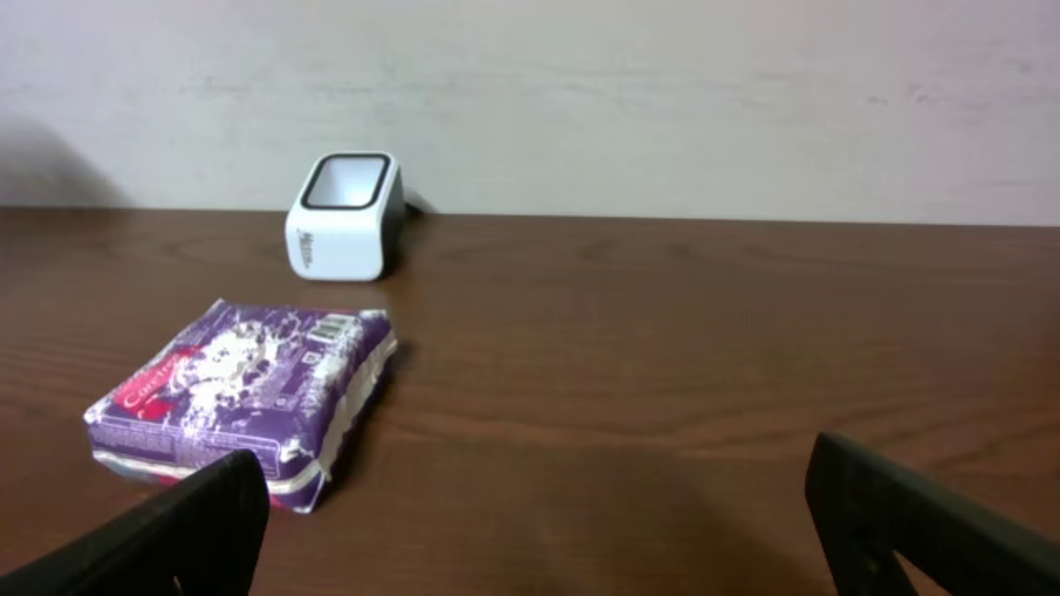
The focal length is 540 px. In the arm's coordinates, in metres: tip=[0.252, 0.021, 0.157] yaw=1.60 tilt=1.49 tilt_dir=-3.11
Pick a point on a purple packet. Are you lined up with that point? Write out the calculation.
Purple packet: pixel (259, 379)
Going straight down, the gripper lands: below the picture
Offset right in the picture ≈ -0.145 m
Offset up in the picture ≈ 0.159 m
Picture right, in the arm's axes = (cos(yaw), sin(yaw)) = (cos(1.60), sin(1.60)) = (-0.029, 1.000)
Picture up, in the arm's axes = (-sin(yaw), cos(yaw)) = (-1.000, -0.029)
Move = offset right × picture right + offset up × picture up = -0.145 × (-0.029, 1.000) + 0.159 × (-1.000, -0.029) = (-0.155, -0.150) m
Goal = tip + move = (0.252, 0.021) + (-0.155, -0.150) = (0.097, -0.129) m
Distance to move = √((-0.155)² + (-0.150)²) = 0.216 m
Lined up (within 0.02 m)? 0.216 ≥ 0.02, so no
